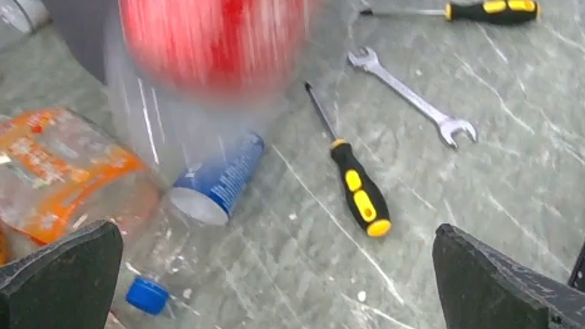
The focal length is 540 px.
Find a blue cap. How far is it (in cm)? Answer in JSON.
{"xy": [144, 296], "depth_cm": 40.9}
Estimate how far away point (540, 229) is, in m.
0.464
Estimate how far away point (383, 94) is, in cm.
56.8
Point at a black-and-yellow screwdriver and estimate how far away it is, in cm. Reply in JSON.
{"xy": [363, 196], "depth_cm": 45.8}
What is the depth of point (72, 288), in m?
0.118
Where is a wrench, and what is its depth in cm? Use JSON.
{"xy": [363, 59], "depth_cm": 59.5}
